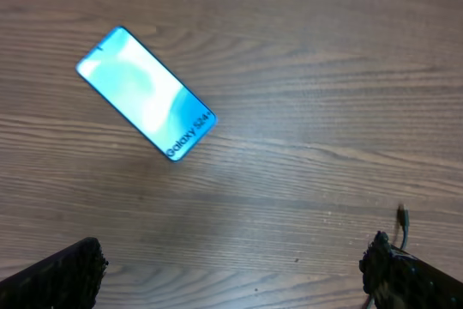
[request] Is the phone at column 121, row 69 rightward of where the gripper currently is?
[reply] no
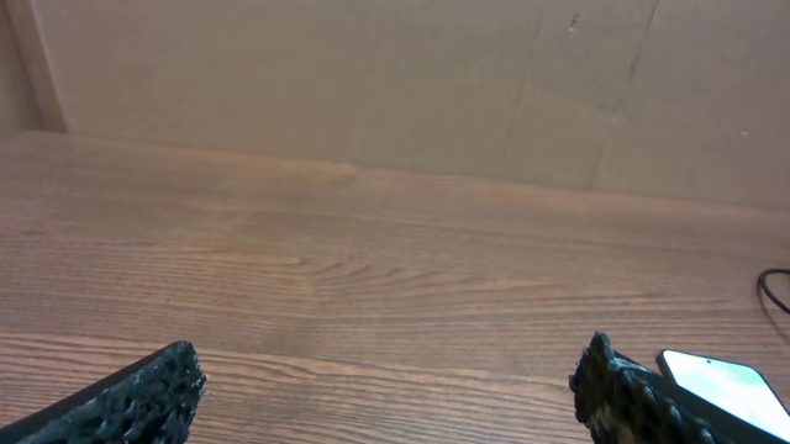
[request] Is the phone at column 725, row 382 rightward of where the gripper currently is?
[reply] yes
